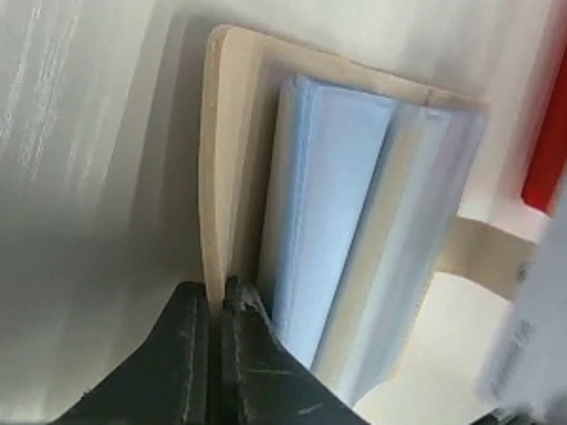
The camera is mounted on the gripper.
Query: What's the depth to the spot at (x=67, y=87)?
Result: 4.4 inches
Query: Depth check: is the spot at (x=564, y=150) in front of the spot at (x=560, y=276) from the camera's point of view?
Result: No
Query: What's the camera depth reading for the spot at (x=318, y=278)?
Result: 7.1 inches
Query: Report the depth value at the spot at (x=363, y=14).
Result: 6.9 inches
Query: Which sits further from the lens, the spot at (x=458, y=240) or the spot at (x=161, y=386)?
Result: The spot at (x=458, y=240)
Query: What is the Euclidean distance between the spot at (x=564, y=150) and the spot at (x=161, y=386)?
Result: 10.2 inches
